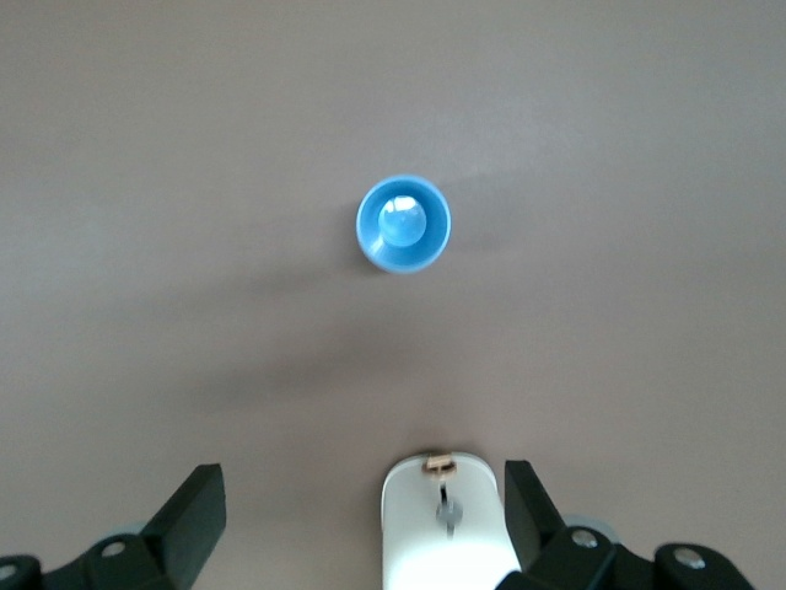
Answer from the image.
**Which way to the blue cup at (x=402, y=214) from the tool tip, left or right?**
right

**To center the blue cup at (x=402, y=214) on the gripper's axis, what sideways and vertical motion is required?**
Shift 2 cm right and 11 cm up.

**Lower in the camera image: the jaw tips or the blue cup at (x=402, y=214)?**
The jaw tips are lower in the camera image.

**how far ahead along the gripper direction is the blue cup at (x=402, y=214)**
35 cm along the approach axis.

